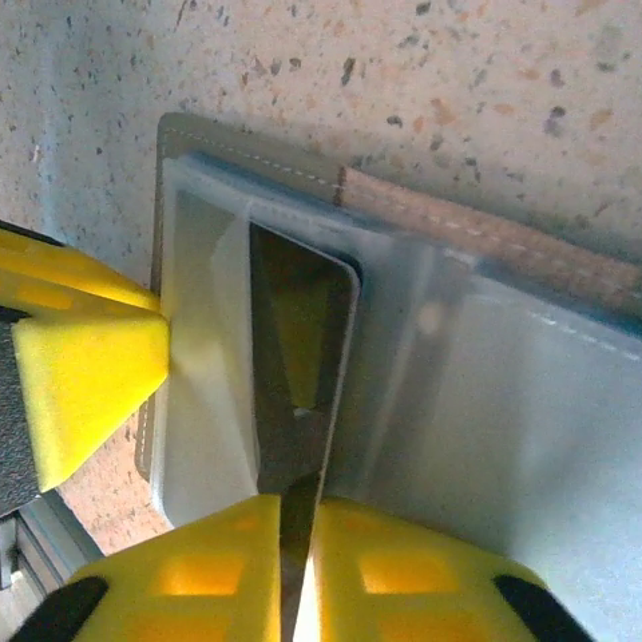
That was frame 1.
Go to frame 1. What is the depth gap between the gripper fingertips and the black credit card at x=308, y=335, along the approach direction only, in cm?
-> 1.2 centimetres
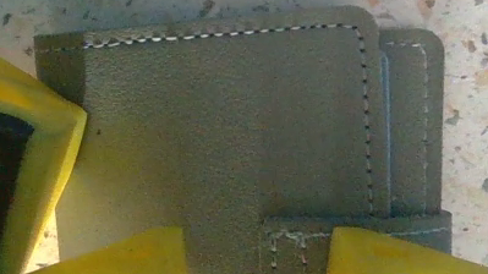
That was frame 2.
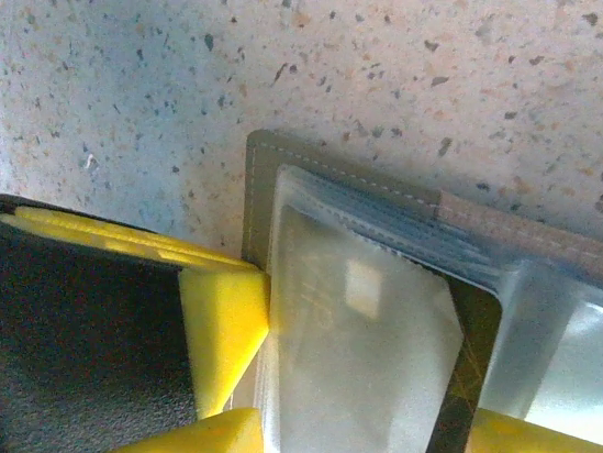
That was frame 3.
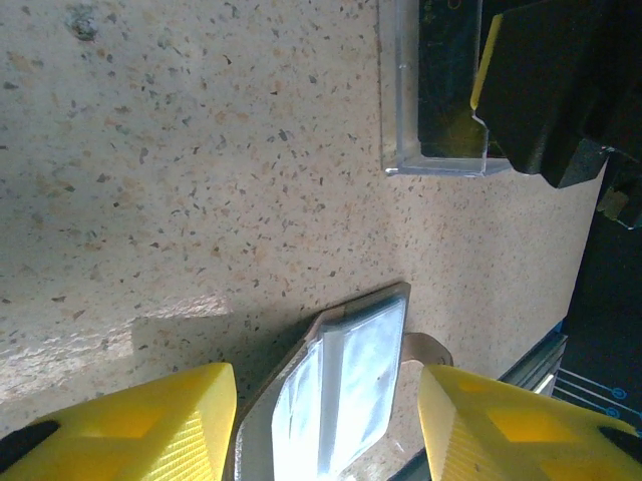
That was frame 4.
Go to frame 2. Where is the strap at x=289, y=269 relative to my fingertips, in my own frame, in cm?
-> 0.6 centimetres to the right, 0.5 centimetres down, 0.1 centimetres back
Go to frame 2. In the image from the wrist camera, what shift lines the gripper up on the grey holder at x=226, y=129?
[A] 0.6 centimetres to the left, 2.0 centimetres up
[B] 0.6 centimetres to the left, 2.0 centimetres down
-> [A]
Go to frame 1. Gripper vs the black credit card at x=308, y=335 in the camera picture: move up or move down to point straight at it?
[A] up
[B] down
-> [A]
